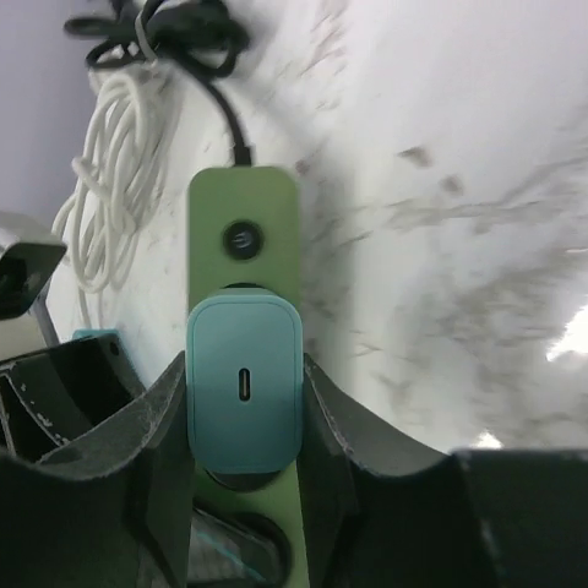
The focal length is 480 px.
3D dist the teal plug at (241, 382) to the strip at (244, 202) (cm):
9.2
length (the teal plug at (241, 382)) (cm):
4.4
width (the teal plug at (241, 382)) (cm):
2.7
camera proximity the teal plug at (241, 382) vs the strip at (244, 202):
teal plug
